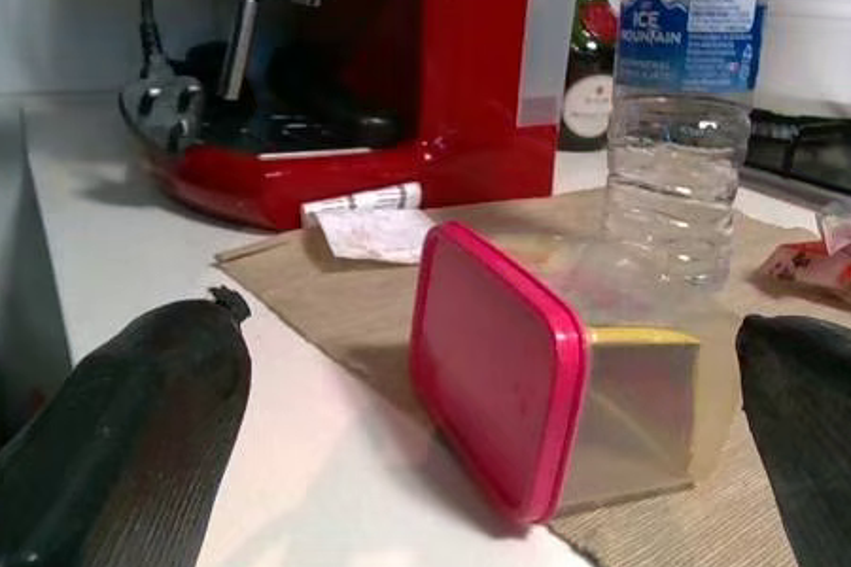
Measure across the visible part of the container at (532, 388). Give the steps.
True size ≈ 10.6 cm
Opposite edges: (412, 351), (718, 447)
Size in the image = √((718 - 412)² + (447 - 351)²) = 321 px
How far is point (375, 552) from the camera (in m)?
0.214
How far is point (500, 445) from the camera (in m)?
0.215
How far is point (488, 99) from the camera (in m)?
0.486
